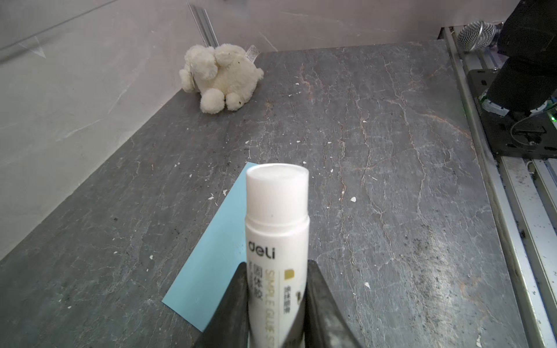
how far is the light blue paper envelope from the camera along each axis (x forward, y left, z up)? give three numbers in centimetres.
(24.1, 10.2, -14.7)
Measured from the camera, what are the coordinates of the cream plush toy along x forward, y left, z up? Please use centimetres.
(43.2, 13.1, 19.0)
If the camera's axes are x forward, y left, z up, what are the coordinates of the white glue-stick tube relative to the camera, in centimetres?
(6.4, 0.0, -1.7)
